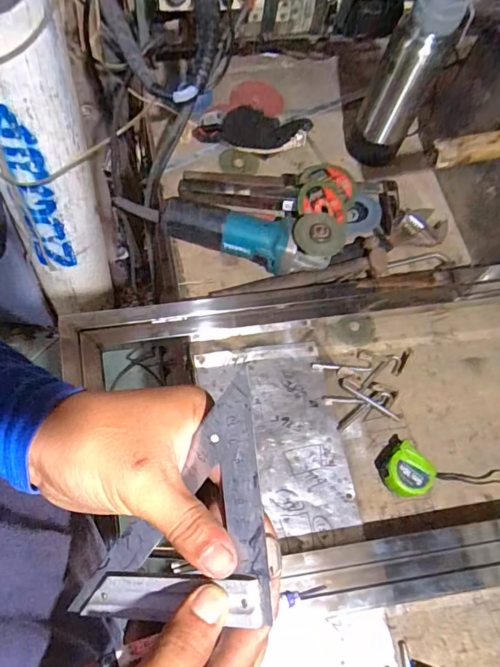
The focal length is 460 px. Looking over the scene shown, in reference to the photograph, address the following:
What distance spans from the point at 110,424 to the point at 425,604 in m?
0.555

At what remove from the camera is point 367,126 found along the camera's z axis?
0.874m

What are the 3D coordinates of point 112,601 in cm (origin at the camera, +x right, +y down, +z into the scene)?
(-7.7, 15.0, 22.6)

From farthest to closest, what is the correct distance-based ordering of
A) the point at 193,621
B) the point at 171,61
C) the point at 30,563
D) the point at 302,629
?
the point at 171,61, the point at 302,629, the point at 30,563, the point at 193,621

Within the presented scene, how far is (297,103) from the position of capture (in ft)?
3.117

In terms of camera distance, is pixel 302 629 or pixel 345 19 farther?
pixel 345 19

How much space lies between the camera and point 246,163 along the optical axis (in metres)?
0.876

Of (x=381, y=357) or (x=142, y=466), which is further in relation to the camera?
(x=381, y=357)

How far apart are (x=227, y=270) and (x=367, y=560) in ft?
1.582

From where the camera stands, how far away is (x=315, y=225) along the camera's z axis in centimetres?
72.1

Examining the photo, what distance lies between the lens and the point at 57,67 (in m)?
0.879

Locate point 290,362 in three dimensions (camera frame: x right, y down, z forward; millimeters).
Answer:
(58, 52, 709)

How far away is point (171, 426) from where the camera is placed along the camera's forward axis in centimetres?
22.7

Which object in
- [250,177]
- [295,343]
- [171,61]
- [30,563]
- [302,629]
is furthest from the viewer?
[171,61]

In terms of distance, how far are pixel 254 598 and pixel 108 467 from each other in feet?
0.314

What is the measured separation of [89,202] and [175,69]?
1.177ft

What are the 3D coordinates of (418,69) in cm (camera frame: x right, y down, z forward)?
(23.9, -37.0, 77.7)

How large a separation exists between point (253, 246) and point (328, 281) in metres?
0.131

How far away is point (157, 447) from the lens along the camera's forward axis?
8.47 inches

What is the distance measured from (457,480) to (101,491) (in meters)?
0.597

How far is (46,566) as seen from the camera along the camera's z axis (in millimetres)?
259

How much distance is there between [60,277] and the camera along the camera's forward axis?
1.301 metres
